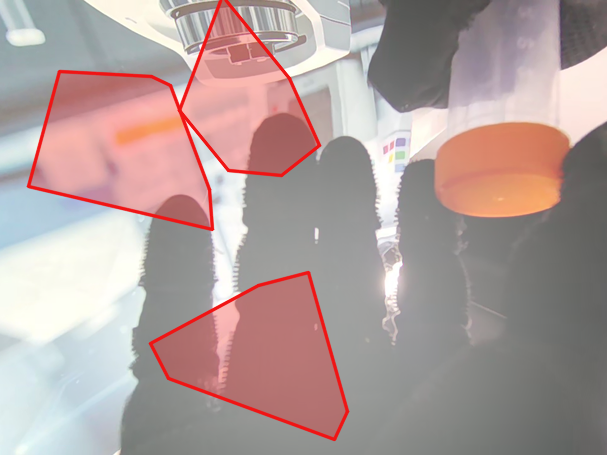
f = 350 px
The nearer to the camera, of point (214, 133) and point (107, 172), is point (107, 172).
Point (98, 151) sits 21.8 in from the camera.
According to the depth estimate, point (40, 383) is 22.5 in from the camera.
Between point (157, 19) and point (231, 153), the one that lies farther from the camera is point (231, 153).
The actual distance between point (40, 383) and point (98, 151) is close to 14.6 in.
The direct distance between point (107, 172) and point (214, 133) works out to 8.2 in.
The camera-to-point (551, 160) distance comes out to 3.6 in.
